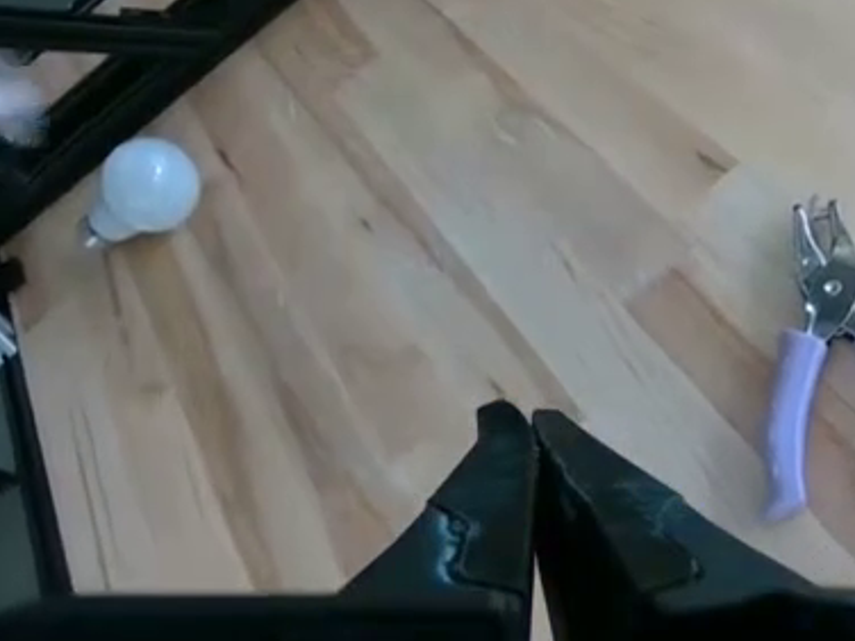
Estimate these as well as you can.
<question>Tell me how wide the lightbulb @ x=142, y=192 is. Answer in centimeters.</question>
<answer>6.3 cm</answer>
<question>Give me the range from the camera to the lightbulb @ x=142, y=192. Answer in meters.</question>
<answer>0.450 m</answer>
